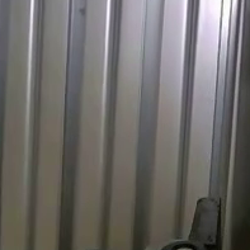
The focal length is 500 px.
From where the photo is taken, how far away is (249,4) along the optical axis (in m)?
0.24

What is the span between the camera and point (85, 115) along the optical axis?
0.27 meters

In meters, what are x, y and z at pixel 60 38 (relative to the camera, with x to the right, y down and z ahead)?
(-0.033, -0.045, 0.269)

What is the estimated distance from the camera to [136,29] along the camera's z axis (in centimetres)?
26.1

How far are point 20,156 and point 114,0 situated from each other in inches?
3.80

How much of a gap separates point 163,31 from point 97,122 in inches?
2.34

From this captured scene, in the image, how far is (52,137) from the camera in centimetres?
27.9

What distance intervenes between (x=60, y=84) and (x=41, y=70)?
0.040 ft

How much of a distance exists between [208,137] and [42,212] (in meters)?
0.10

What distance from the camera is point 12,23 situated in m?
0.27

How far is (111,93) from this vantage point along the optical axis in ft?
0.89

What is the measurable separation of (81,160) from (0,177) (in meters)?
0.04

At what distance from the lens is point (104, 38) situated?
0.868ft

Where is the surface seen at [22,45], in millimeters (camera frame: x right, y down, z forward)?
(-53, -42, 273)

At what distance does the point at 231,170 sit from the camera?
26.1cm

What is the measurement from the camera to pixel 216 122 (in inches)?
10.29

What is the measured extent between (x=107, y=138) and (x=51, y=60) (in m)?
0.05

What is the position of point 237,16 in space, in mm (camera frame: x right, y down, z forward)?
(58, -56, 249)
